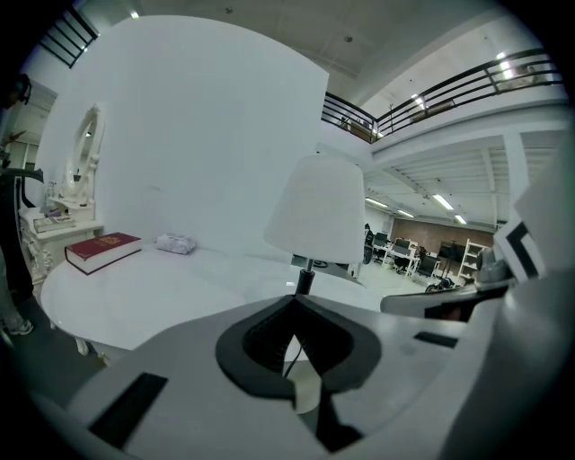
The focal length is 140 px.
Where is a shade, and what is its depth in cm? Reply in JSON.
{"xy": [316, 212], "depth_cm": 20.4}
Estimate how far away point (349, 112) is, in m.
2.277
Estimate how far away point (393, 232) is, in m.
4.756
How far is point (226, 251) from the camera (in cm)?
65.6
